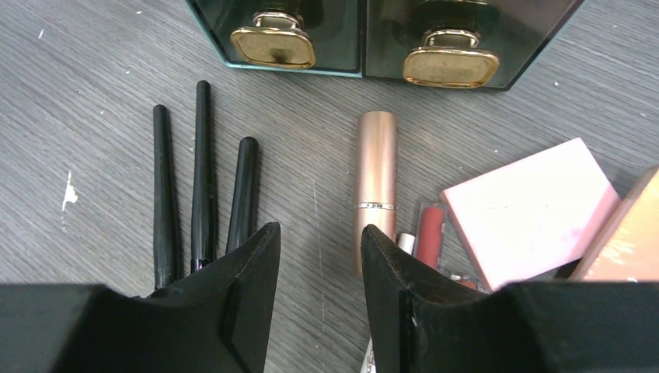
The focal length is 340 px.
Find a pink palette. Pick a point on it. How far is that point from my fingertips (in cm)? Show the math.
Where the fingertips would meet: at (318, 231), depth ~ 14.9 cm
Pink palette: at (529, 211), depth ~ 15.7 cm
Ahead = object depth - fingertip depth = 15.7 - 14.9 = 0.8 cm
Right of the fingertips ~ 9.9 cm
Down from the fingertips ~ -0.8 cm
Distance = sqrt(ahead**2 + right**2 + down**2) = sqrt(0.8**2 + 9.9**2 + (-0.8)**2) = 10.0 cm
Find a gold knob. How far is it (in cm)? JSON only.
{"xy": [270, 43], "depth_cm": 15.2}
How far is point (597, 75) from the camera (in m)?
0.181
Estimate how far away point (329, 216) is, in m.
0.175
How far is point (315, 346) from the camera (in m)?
0.160
